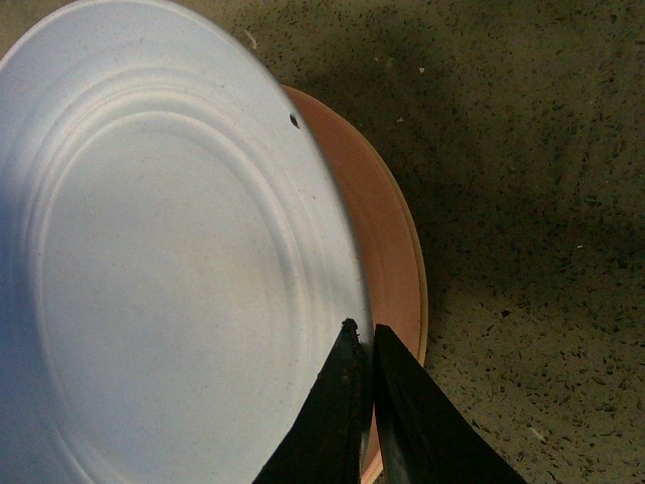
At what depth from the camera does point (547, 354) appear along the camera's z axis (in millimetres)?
154

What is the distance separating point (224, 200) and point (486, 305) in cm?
11.3

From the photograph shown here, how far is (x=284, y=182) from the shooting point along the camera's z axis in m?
0.121

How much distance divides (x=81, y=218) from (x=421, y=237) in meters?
0.147

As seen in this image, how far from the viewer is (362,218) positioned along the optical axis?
6.59 inches

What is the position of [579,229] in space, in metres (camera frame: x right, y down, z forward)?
(0.097, -0.007, 0.151)

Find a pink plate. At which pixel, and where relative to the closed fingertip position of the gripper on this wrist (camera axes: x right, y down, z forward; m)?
(388, 233), offset (0.019, -0.028, 0.067)

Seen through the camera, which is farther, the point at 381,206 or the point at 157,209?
the point at 381,206

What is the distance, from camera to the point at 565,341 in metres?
0.151

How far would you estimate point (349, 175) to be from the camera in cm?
17.2

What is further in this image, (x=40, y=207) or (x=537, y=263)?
(x=40, y=207)

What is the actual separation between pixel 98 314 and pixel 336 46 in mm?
172

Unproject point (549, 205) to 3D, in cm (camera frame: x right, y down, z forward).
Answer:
(8.9, -1.6, 15.6)

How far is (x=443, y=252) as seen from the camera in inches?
6.85

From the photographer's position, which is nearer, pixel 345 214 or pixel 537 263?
pixel 345 214

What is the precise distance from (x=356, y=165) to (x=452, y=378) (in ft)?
0.328

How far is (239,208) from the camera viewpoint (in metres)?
0.134

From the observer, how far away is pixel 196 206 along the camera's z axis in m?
0.141
